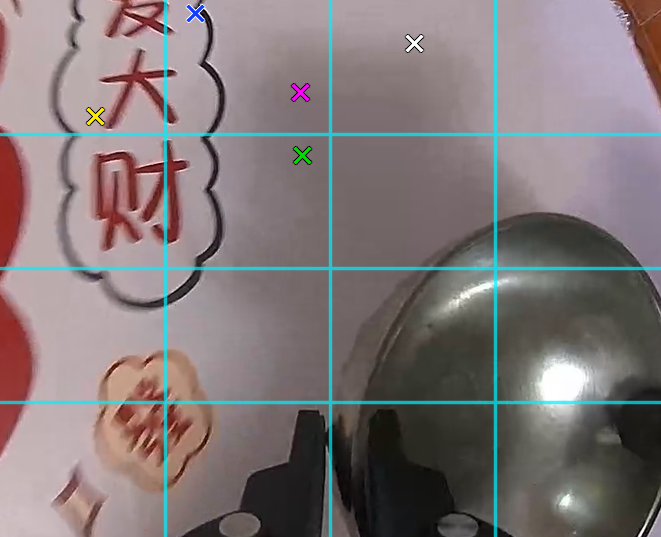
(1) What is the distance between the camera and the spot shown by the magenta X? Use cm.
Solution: 26.5 cm
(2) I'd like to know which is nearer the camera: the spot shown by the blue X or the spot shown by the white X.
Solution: the spot shown by the blue X
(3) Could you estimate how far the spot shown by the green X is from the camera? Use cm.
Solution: 25.7 cm
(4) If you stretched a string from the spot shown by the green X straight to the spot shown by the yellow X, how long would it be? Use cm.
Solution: 10.7 cm
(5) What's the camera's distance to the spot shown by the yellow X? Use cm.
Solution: 23.0 cm
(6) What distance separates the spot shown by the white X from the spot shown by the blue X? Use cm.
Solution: 13.2 cm
